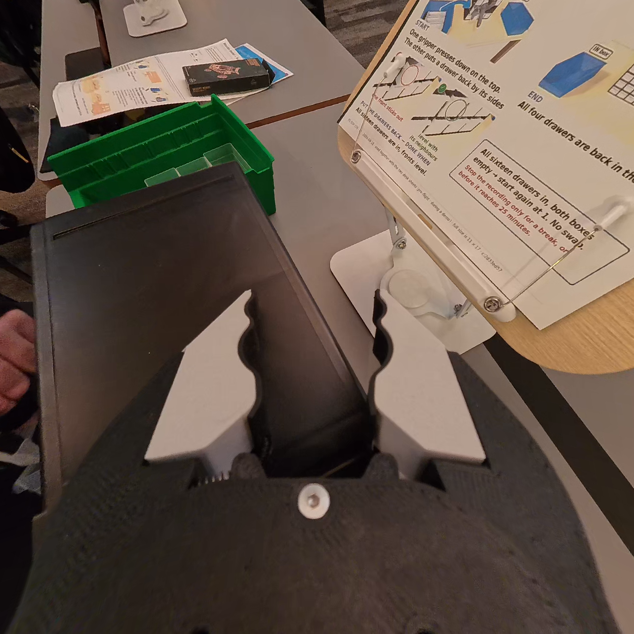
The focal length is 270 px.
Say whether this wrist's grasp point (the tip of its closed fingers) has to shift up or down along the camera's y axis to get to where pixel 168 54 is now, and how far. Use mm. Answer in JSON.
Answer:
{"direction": "up", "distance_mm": 666}

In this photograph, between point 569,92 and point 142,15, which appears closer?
point 569,92

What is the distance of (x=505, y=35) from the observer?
20.0cm

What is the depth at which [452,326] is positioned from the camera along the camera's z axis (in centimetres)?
37.3

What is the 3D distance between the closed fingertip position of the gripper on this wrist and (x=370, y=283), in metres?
0.271

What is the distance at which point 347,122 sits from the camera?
288mm

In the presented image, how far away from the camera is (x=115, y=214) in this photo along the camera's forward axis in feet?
0.633

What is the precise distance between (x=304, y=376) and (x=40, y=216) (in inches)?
79.30

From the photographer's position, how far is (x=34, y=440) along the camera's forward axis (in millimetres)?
263

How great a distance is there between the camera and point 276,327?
15.1 centimetres

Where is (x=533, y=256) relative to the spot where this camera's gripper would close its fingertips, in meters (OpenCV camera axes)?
(0.156, -0.029, 0.041)

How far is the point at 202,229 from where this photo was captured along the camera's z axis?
184mm

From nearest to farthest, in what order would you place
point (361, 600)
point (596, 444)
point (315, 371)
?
1. point (361, 600)
2. point (315, 371)
3. point (596, 444)

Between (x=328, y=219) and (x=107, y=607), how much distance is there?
483mm

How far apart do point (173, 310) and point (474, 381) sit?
15.5 centimetres

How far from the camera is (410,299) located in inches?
15.27

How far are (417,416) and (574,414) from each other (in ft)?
1.297

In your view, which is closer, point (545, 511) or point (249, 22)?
point (545, 511)

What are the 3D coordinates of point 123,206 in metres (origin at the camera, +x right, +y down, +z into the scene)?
(-0.143, -0.081, 0.196)

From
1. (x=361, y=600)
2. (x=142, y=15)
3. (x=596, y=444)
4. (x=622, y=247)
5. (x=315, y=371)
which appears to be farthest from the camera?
(x=142, y=15)

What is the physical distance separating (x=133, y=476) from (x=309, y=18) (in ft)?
3.763

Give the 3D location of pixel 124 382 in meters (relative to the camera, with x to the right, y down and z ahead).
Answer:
(-0.101, 0.034, 0.140)

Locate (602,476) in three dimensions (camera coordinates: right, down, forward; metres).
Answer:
(0.320, 0.179, 0.297)

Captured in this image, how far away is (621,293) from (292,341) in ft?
0.686

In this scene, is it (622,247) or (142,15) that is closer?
(622,247)

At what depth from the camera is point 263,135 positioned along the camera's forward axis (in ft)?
1.862

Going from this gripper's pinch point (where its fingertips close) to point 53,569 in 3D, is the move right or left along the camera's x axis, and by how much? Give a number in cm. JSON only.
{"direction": "left", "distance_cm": 4.4}
